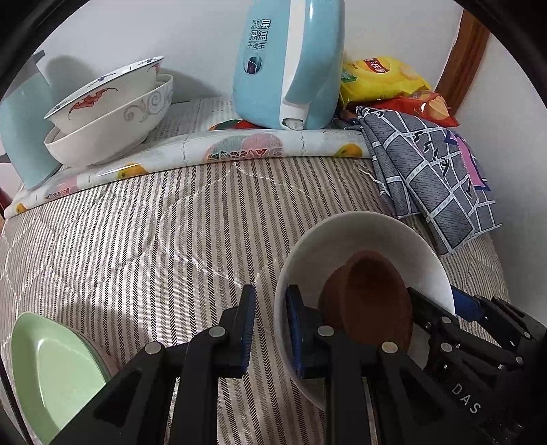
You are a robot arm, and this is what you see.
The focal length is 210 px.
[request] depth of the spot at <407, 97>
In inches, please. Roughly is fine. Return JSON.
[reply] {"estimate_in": 9}
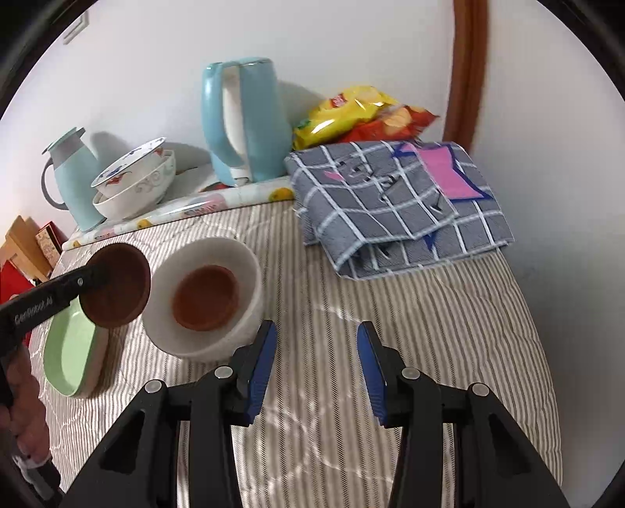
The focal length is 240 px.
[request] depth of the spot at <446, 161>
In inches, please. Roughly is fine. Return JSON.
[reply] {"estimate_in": 11}
